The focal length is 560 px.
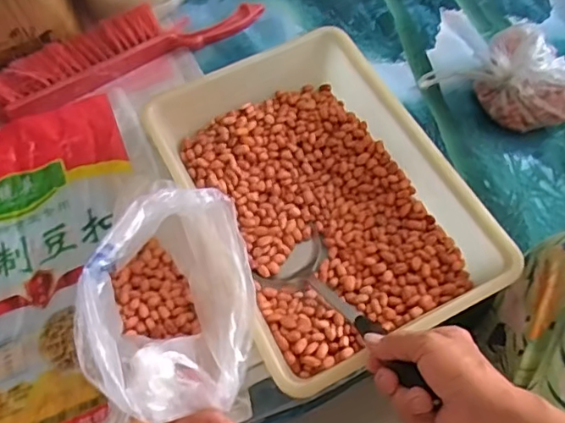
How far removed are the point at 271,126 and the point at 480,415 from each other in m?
0.419

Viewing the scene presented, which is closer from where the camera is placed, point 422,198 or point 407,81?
point 422,198

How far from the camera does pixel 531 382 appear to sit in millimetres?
475

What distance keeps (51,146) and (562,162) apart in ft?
2.105

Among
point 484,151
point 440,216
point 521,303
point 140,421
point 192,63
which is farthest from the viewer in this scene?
point 192,63

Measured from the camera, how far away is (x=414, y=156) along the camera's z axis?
625 mm

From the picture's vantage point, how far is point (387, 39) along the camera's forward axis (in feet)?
2.610

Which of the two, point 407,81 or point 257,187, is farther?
point 407,81

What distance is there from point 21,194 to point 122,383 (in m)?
0.377

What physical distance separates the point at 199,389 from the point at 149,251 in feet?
0.733

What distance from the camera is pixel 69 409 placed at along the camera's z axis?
0.574 metres

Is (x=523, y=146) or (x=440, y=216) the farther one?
(x=523, y=146)

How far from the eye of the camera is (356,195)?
66.4 cm

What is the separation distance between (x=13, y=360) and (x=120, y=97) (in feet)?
1.160

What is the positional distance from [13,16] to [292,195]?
1.404 ft

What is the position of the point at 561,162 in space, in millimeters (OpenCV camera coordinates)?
(344, -61, 688)

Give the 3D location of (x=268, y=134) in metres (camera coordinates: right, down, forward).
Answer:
(-0.018, -0.094, 0.683)

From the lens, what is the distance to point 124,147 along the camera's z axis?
704 mm

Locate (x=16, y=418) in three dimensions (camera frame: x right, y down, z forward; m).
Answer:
(-0.276, 0.215, 0.578)

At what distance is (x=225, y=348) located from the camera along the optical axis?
0.495 m

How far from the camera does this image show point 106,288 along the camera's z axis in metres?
0.461

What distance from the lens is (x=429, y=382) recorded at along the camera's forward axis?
412mm

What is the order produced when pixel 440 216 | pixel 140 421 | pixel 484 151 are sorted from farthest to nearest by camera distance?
pixel 484 151 → pixel 440 216 → pixel 140 421
